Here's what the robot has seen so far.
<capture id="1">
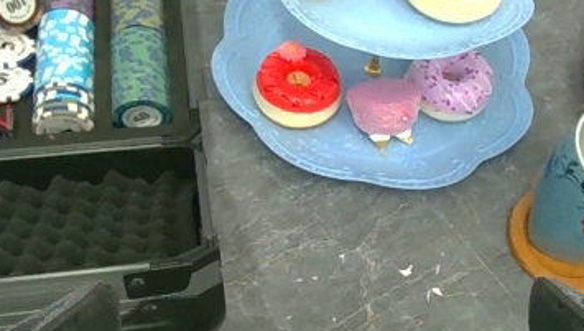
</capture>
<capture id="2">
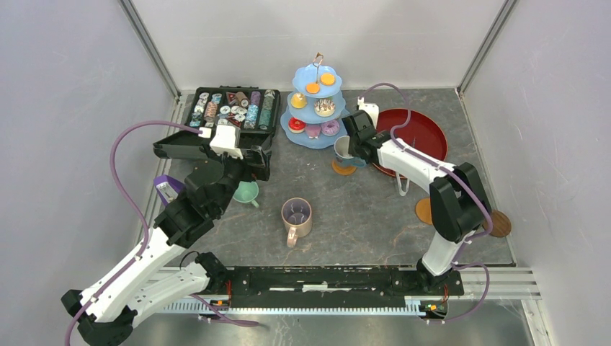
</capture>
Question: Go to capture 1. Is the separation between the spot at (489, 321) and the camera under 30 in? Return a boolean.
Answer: true

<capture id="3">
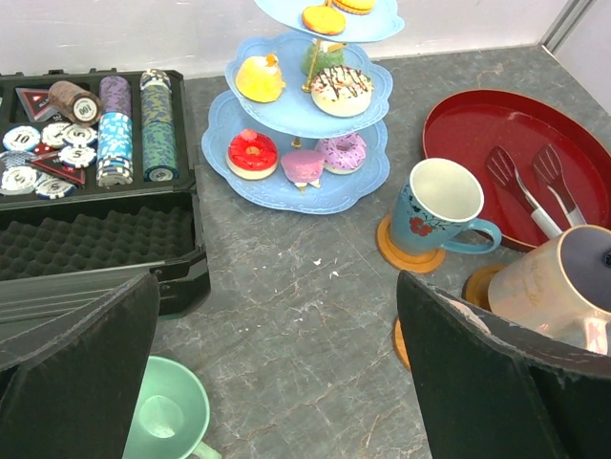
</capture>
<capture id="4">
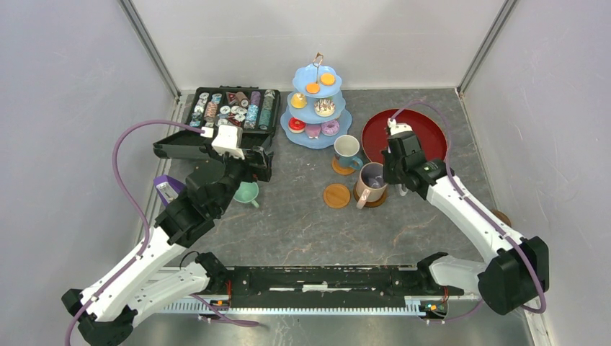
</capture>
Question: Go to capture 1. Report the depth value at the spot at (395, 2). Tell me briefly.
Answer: 19.4 in or so.

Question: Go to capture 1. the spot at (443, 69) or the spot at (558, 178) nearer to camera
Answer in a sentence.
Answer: Pretty sure it's the spot at (558, 178).

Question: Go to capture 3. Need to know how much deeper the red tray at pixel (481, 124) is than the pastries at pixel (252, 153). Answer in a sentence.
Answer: The red tray at pixel (481, 124) is farther by 5.4 in.

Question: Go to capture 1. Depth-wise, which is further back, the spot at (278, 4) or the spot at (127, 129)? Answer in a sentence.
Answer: It would be the spot at (278, 4).

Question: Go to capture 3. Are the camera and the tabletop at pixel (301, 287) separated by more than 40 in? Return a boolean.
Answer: false

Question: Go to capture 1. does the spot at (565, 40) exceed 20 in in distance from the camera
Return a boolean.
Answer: true

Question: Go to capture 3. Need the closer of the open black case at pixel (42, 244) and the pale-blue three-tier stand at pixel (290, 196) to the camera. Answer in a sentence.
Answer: It looks like the open black case is nearer.

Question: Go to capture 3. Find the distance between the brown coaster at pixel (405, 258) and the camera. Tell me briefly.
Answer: Roughly 20.2 in.

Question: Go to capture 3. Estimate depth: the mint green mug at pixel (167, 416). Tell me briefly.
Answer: Roughly 15.1 in from the viewpoint.

